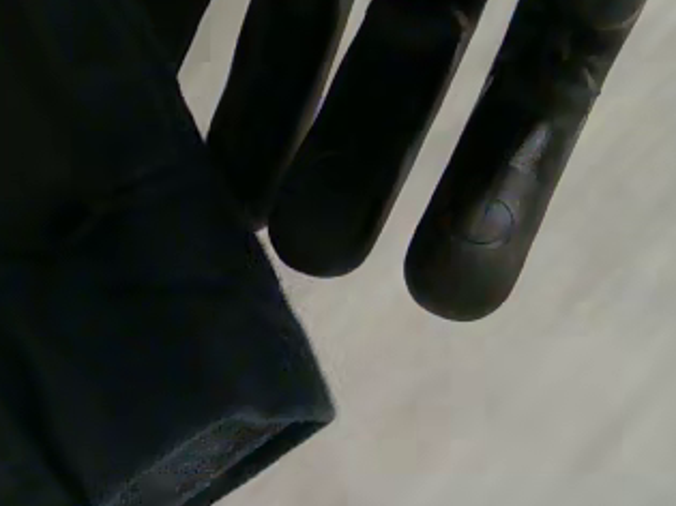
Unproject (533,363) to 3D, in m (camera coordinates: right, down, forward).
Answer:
(0.120, 0.070, 0.551)

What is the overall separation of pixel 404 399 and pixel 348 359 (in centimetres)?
4.4

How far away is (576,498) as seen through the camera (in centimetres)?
54.6

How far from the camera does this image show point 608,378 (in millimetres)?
546

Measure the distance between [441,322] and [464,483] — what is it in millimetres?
104

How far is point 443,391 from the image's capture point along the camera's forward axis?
55.8 cm

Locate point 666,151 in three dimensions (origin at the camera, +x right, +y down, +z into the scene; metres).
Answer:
(0.193, -0.060, 0.545)

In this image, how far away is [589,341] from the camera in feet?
1.796

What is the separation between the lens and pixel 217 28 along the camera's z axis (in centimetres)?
58.5

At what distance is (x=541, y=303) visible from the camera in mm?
552

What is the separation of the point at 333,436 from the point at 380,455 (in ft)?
0.108

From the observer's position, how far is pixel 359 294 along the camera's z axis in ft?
1.858

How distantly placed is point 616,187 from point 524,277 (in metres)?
0.076

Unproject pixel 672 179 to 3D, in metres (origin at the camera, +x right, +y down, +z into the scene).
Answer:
(0.197, -0.043, 0.544)

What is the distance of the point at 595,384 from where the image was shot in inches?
21.51

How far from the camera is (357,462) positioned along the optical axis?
564 millimetres
